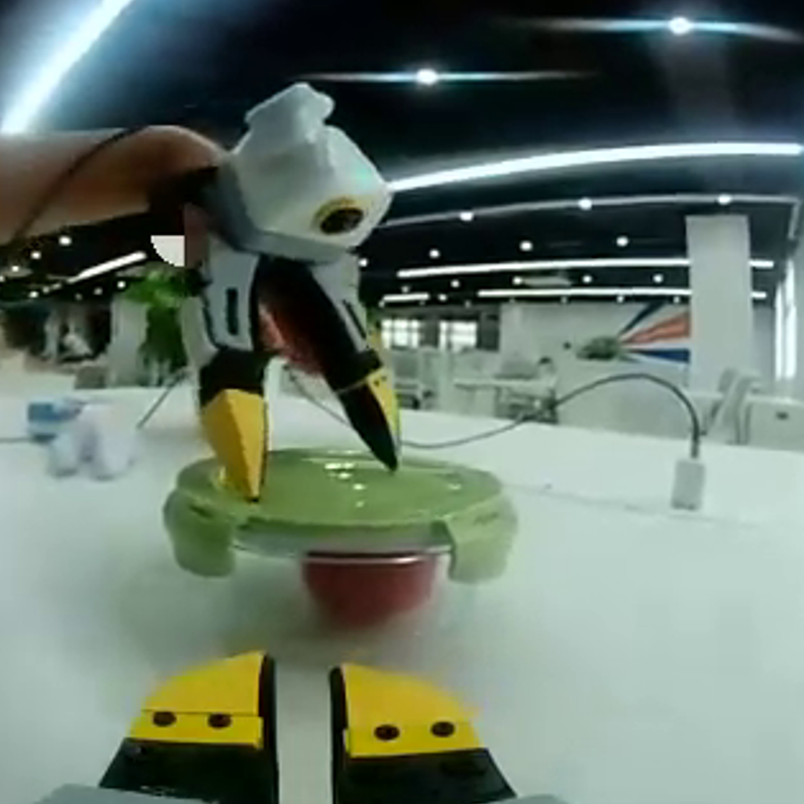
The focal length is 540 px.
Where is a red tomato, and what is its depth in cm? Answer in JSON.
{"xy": [364, 585], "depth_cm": 25.5}
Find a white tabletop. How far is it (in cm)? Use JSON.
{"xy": [718, 669], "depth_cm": 18.8}
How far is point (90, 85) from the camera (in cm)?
304.1
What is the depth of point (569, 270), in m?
5.130
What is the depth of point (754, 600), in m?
0.246
